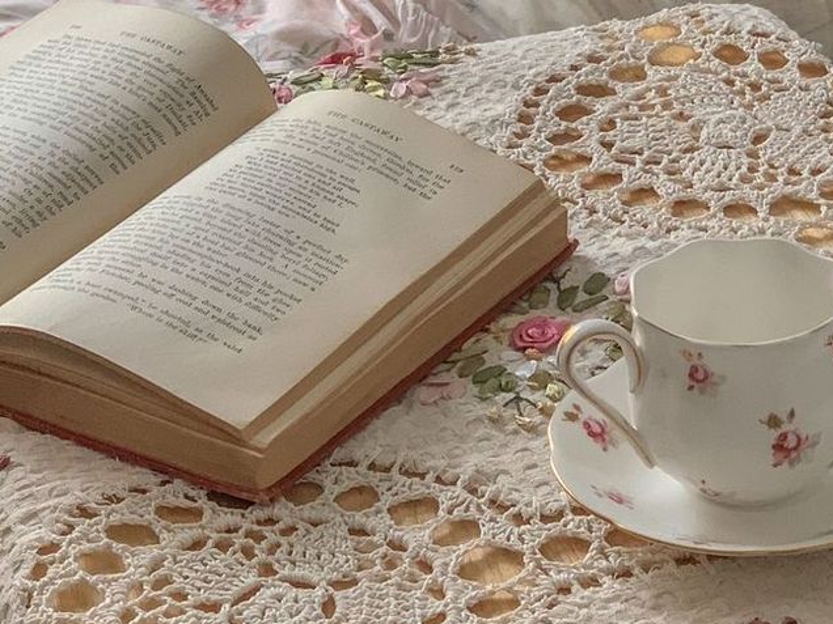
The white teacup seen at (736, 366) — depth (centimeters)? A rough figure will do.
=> about 78 cm
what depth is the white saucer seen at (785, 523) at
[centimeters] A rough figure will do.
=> about 81 cm
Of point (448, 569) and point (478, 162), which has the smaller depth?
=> point (448, 569)
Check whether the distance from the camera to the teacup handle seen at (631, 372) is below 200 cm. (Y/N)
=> Y
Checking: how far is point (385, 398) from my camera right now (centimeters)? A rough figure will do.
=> about 90 cm
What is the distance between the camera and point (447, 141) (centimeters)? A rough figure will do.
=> about 99 cm
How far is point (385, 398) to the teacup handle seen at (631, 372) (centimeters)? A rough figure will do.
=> about 12 cm
